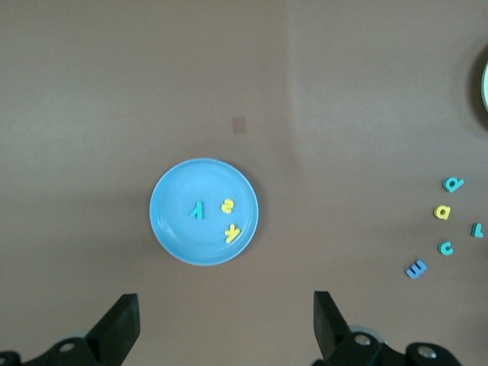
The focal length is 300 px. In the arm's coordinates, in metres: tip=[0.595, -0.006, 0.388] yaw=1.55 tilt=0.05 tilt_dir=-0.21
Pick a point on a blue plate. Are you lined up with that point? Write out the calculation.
Blue plate: at (171, 229)
Spot straight below the gripper: (242, 191)
Gap right in the image: about -0.136 m
Gap up in the image: about -0.068 m
Image right, in the arm's axes = (cos(yaw), sin(yaw)) = (cos(1.55), sin(1.55)) = (0.021, 1.000)
Image up, in the arm's axes = (-sin(yaw), cos(yaw)) = (-1.000, 0.021)
Move = gap right * image right + gap up * image up = -0.136 * (0.021, 1.000) + (-0.068) * (-1.000, 0.021) = (0.065, -0.137) m
New position = tip + move = (0.595, -0.006) + (0.065, -0.137) = (0.660, -0.143) m
Distance to move = sqrt(0.065^2 + (-0.137)^2) = 0.152 m
Lined up (within 0.02 m)? 0.152 >= 0.02, so no
